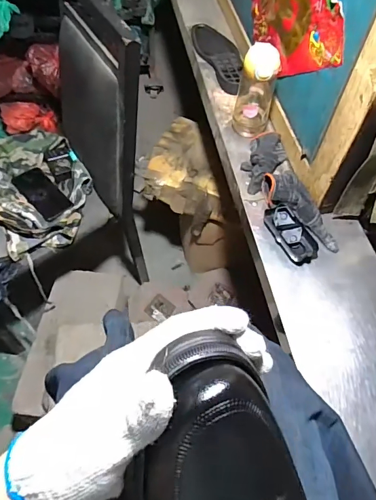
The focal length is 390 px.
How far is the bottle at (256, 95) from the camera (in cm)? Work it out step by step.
Edges: (266, 42), (247, 137)
Actual size: about 19.9 cm
Size in pixels = sqrt((266 - 247)^2 + (137 - 42)^2) = 97 px
Distance = focal length * actual size / size in pixels = 390 * 19.9 / 97 = 80.0 cm
